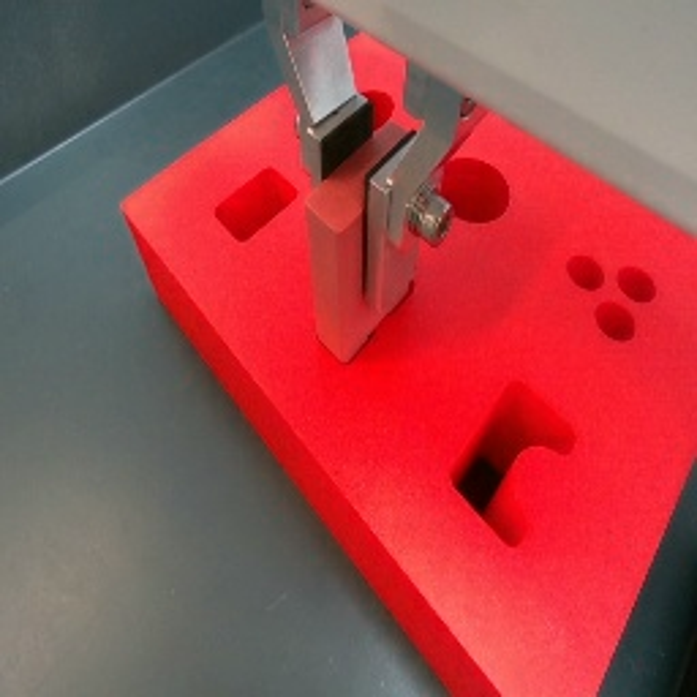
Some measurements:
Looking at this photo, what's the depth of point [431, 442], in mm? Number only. 144
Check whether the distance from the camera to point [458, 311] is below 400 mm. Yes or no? Yes
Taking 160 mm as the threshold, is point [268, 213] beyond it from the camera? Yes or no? Yes
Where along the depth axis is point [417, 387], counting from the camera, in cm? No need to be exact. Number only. 15
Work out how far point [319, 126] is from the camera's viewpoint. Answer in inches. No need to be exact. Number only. 5
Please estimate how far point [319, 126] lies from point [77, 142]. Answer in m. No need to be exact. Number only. 0.26
